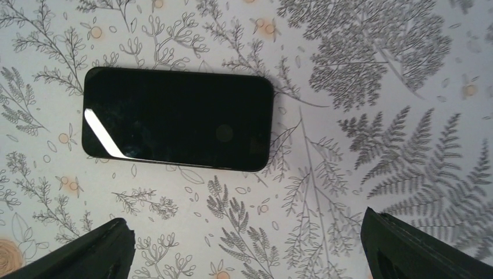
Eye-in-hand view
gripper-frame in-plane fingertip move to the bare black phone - left by 0.058 meters, then up by 0.005 meters
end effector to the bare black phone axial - 0.104 meters
